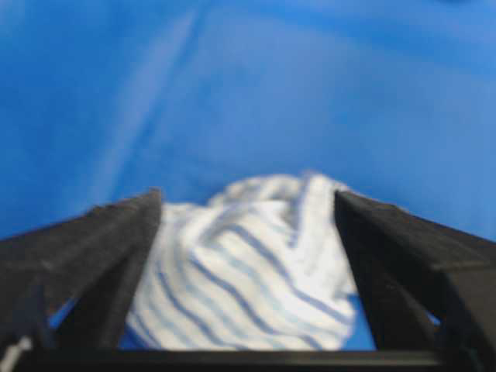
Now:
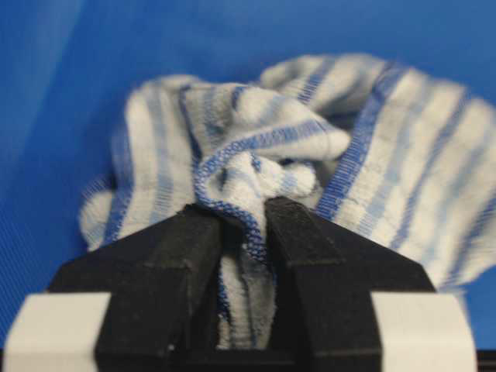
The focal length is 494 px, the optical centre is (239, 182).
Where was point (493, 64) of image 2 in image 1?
[367, 176]
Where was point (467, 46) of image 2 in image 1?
[352, 166]
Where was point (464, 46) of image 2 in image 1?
[350, 166]
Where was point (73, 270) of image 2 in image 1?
on the gripper
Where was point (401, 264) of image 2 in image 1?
on the gripper
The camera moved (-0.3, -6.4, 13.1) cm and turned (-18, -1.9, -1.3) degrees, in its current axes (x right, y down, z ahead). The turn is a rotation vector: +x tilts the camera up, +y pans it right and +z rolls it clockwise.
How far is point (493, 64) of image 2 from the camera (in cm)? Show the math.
Same point in image 1: (367, 176)
Lens distortion: small
Corrected for the turn = (367, 176) rotated by (18, 1.9, 1.3) degrees = (394, 17)
Disparity in x = 394 − 493 = -99 px
Pixels from centre = 394 − 239 = 155 px
Depth = (focal length × move right − pixels from centre × move ahead) / disparity = (494 × (-0.3) − 155 × 13.1) / (-99) = (-148.2 − 2030.5) / (-99) = -2178.7 / (-99) = 22.0 cm
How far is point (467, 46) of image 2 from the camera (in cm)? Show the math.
Same point in image 1: (352, 166)
Lens distortion: small
Corrected for the turn = (352, 166) rotated by (18, 1.9, 1.3) degrees = (379, 6)
Disparity in x = 379 − 467 = -88 px
Pixels from centre = 379 − 239 = 140 px
Depth = (focal length × move right − pixels from centre × move ahead) / disparity = (494 × (-0.3) − 140 × 13.1) / (-88) = (-148.2 − 1834) / (-88) = -1982.2 / (-88) = 22.5 cm
